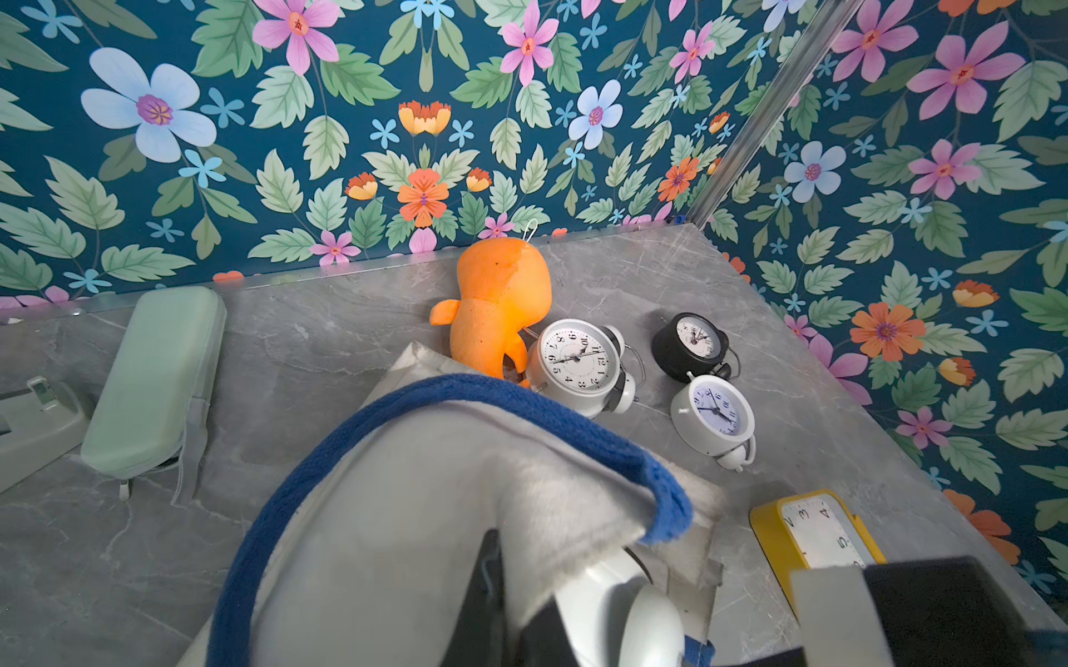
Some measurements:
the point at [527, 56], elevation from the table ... 24.4 centimeters
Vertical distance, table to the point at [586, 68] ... 23.8 centimeters
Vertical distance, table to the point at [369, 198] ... 8.4 centimeters
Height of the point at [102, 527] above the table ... 0.0 centimeters
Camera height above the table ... 39.0 centimeters
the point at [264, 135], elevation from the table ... 15.7 centimeters
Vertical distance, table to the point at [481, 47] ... 24.7 centimeters
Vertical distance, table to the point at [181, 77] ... 20.5 centimeters
